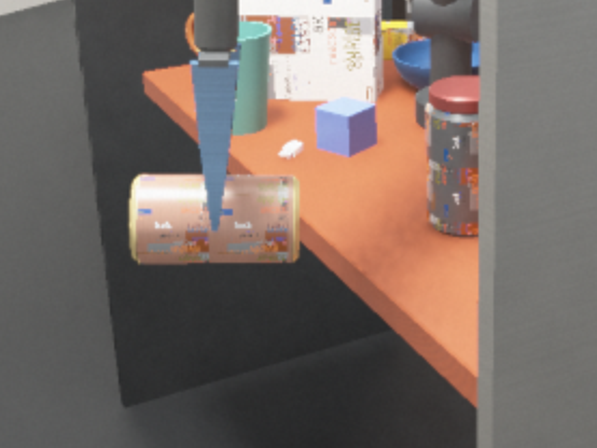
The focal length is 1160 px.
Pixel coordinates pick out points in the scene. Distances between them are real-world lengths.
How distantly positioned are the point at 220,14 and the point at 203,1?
1.5 centimetres

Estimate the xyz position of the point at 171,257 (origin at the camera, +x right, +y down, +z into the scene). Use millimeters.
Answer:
(-93, 24, 872)

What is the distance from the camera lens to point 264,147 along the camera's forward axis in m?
1.268

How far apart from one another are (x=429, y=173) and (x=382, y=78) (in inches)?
16.20

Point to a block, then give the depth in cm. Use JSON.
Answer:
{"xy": [345, 126], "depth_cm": 121.6}

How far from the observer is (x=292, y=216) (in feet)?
2.816

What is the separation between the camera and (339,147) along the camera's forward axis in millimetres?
1234

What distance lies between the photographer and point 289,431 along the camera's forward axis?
1.991m

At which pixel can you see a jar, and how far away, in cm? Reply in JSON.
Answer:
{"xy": [453, 156], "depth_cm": 100.2}

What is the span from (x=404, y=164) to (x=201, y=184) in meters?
0.380

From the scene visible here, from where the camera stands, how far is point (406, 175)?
46.30 inches

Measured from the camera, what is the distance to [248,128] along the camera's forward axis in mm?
1302

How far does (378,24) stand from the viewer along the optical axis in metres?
1.370

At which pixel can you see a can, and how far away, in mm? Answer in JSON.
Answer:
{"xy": [188, 227], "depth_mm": 857}

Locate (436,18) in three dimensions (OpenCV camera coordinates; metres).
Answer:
(0.147, -0.222, 1.231)

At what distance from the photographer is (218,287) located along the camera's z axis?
2.076m
